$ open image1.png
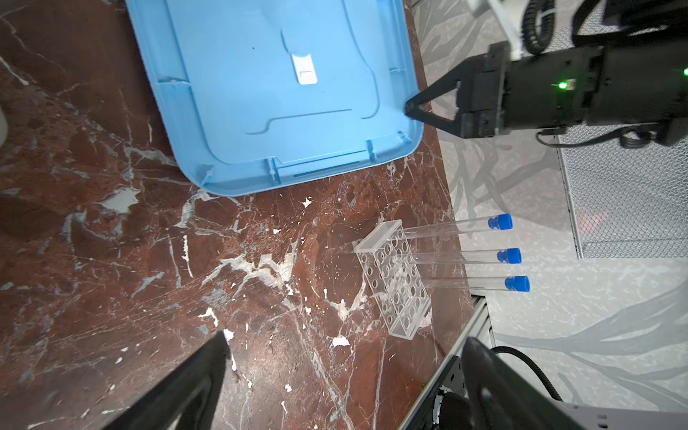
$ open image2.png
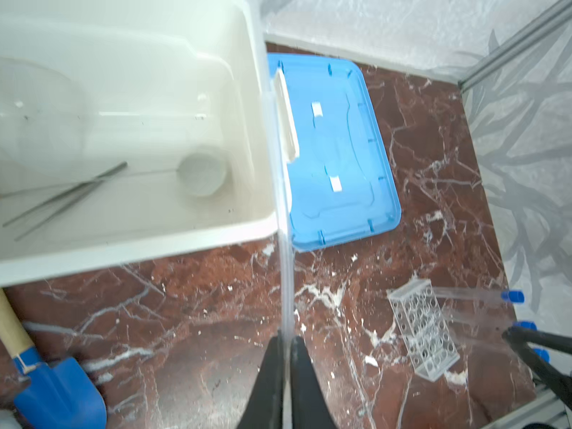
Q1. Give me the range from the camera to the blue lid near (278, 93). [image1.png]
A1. Estimated at 234 millimetres.

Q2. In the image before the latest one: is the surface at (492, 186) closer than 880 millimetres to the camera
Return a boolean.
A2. True

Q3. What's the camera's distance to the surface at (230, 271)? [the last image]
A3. Looks like 353 millimetres.

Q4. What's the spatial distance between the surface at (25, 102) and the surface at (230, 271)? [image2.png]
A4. They're about 324 millimetres apart.

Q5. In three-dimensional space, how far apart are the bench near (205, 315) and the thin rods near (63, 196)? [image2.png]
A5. It comes to 227 millimetres.

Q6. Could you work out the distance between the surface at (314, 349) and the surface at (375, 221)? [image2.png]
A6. About 235 millimetres apart.

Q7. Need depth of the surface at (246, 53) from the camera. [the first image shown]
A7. Its depth is about 223 millimetres.

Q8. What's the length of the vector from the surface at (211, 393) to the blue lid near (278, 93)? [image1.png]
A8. 226 millimetres

